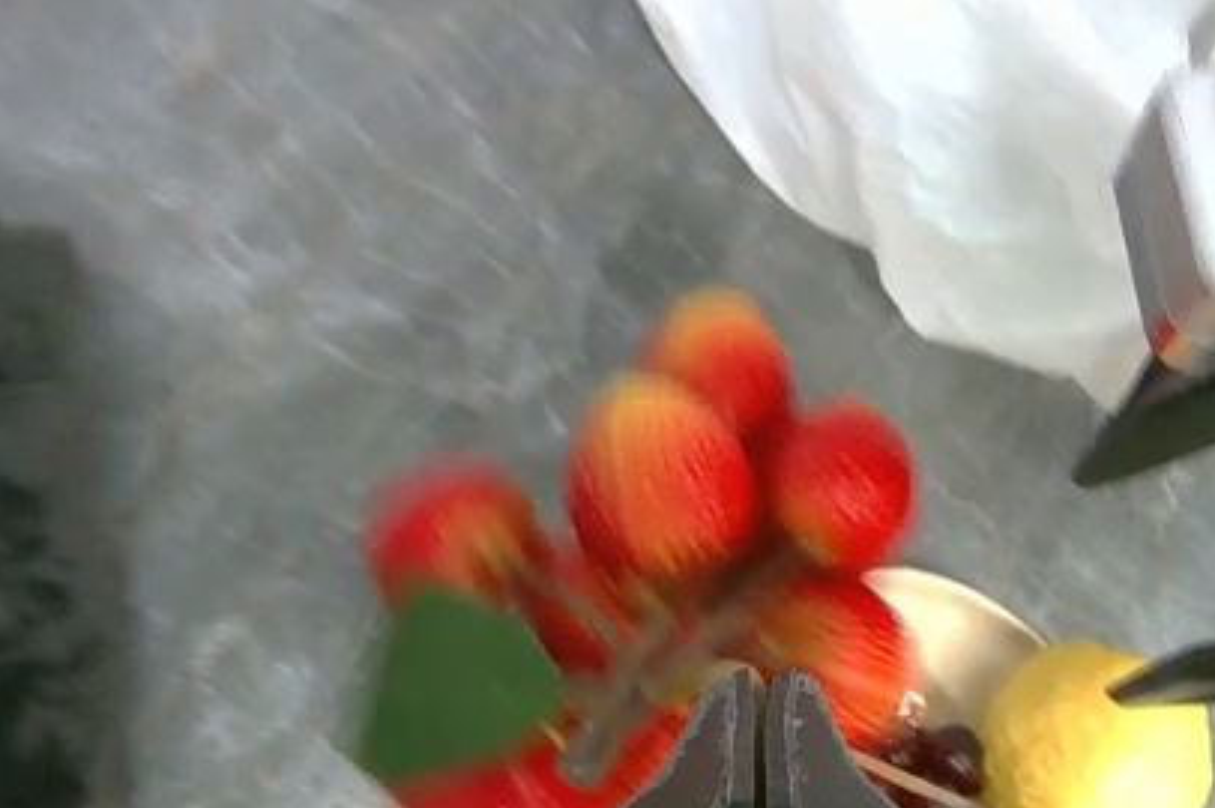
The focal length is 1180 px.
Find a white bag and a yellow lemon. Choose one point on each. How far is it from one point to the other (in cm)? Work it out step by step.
White bag: pixel (929, 25), depth ≈ 30.6 cm
Yellow lemon: pixel (1096, 785), depth ≈ 35.9 cm
Gap across the image ≈ 21.7 cm
Depth gap = 35.9 − 30.6 = 5.3 cm
Total distance = √(gap across the image² + depth gap²) = √(21.7² + 5.3²) = 22.3 cm
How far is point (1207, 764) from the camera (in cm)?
36.6
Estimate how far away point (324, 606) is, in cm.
38.9
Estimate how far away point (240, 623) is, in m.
0.383
